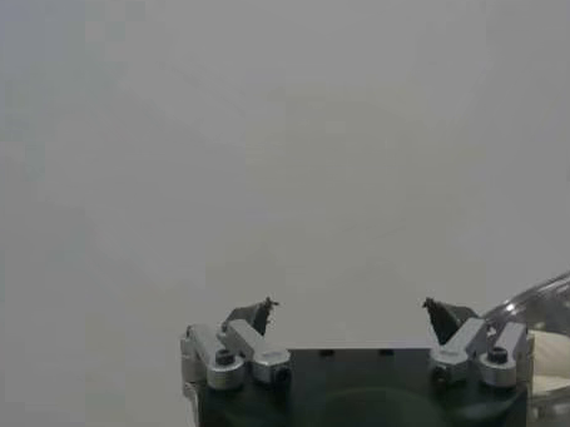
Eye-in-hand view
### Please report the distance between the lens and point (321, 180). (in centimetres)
around 68.3 centimetres

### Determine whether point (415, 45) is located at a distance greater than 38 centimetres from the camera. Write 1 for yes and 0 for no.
1

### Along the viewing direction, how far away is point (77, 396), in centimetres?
around 62.8 centimetres

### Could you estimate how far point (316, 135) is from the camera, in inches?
around 27.4 inches

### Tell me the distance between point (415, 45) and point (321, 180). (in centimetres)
around 31.3 centimetres

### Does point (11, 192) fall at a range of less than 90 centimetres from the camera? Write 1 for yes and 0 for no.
1

